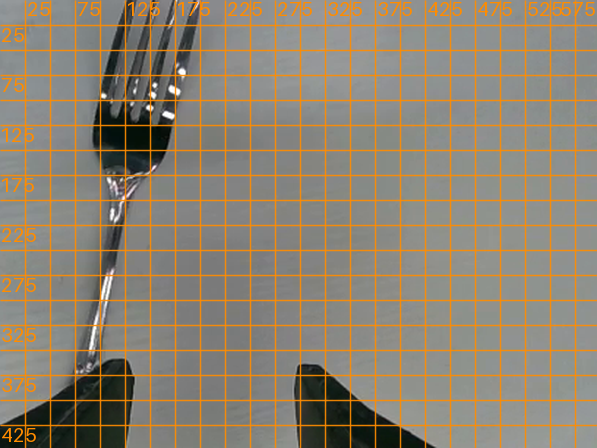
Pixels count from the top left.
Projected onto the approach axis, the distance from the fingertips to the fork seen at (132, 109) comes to 0.092 m.
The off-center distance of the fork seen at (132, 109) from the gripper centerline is 0.029 m to the left.
